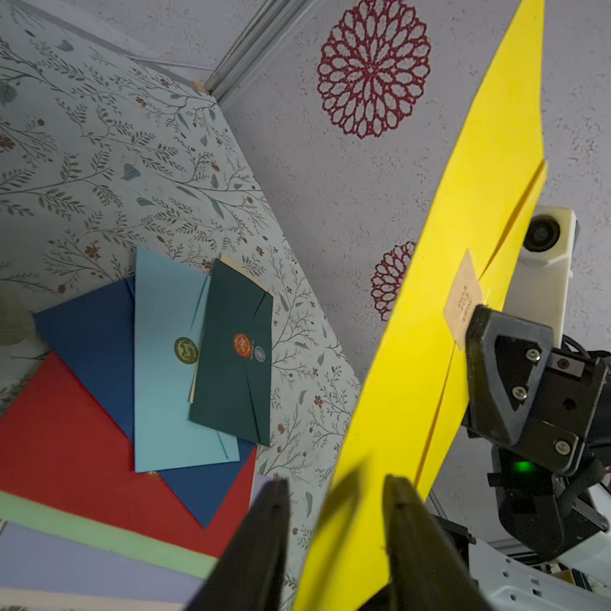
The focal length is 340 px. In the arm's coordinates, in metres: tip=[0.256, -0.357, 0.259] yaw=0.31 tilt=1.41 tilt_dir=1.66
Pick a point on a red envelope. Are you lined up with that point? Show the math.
Red envelope: pixel (55, 454)
Where the gripper would land if lowered vertically: (346, 496)
Gap right in the picture ≈ -0.017 m
Gap up in the picture ≈ 0.074 m
Picture right, in the arm's axes = (cos(yaw), sin(yaw)) = (cos(0.31), sin(0.31)) = (0.952, 0.305)
Picture up, in the arm's axes = (-sin(yaw), cos(yaw)) = (-0.305, 0.952)
Move = gap right × picture right + gap up × picture up = -0.017 × (0.952, 0.305) + 0.074 × (-0.305, 0.952) = (-0.039, 0.065) m
Target = tip + move = (0.256, -0.357) + (-0.039, 0.065) = (0.217, -0.292) m
Length of the move = √((-0.039)² + 0.065²) = 0.076 m
Lined up (within 0.02 m)? 0.076 ≥ 0.02, so no
